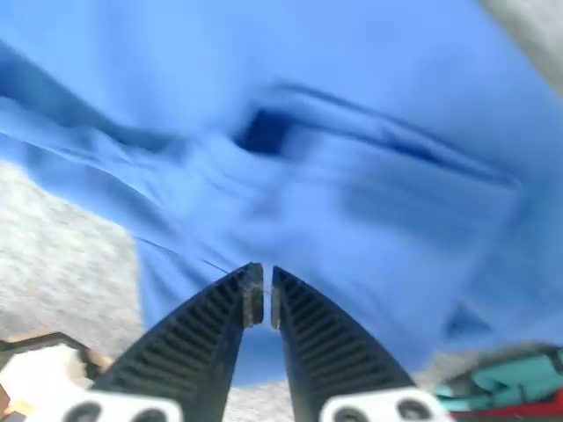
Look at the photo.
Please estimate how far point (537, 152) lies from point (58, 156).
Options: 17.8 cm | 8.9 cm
17.8 cm
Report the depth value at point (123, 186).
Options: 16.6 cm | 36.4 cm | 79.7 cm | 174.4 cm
16.6 cm
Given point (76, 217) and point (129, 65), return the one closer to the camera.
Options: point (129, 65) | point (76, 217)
point (129, 65)
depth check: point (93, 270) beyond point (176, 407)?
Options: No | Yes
Yes
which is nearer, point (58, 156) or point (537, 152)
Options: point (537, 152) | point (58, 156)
point (537, 152)
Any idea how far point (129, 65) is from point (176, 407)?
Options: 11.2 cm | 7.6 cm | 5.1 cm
11.2 cm
